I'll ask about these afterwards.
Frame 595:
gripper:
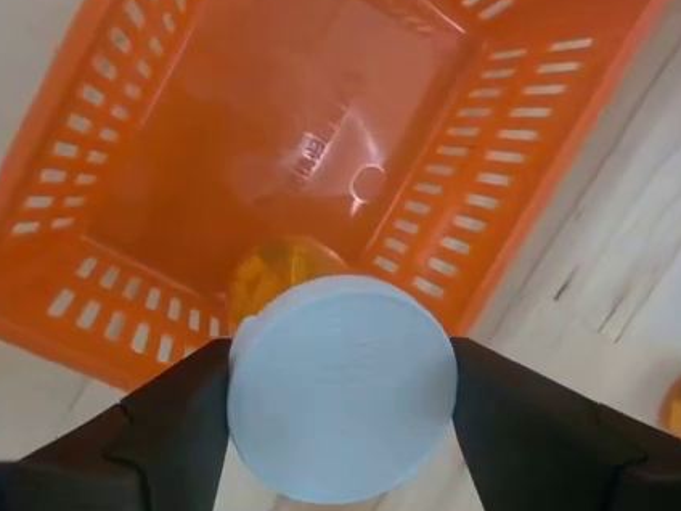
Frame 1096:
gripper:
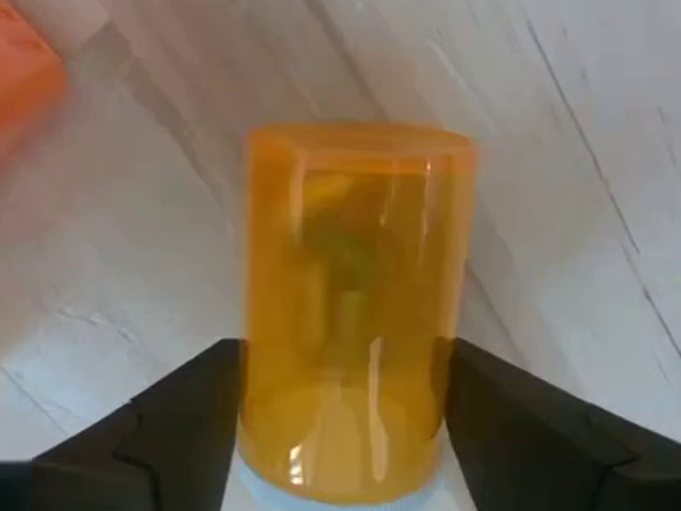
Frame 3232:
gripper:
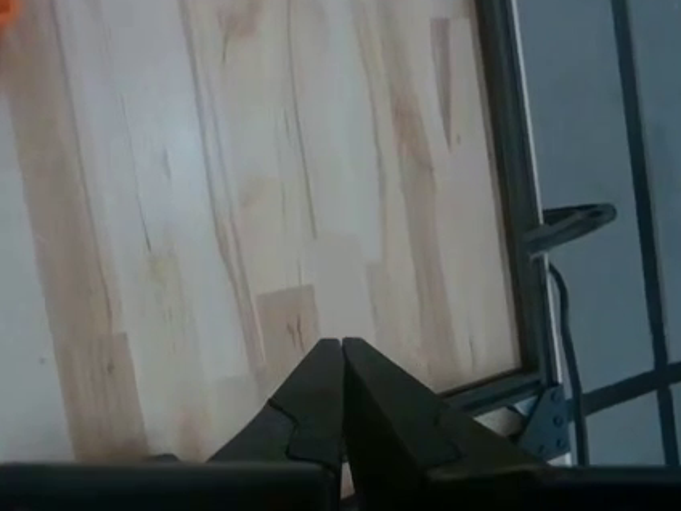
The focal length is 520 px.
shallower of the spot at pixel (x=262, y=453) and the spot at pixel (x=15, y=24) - the spot at pixel (x=262, y=453)
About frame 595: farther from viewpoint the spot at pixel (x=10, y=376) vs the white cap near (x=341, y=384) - the spot at pixel (x=10, y=376)
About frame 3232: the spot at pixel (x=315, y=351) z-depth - 10 cm
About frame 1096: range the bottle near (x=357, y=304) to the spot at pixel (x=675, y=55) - 7 cm
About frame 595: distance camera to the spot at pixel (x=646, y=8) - 13 cm
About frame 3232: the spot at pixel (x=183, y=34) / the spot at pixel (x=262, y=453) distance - 34 cm
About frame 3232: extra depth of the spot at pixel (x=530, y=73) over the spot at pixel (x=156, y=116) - 127 cm
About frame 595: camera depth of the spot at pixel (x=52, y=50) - 15 cm
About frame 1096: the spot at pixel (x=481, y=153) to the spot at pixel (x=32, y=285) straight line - 11 cm
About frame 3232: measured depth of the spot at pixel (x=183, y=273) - 34 cm
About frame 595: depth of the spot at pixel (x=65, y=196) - 13 cm
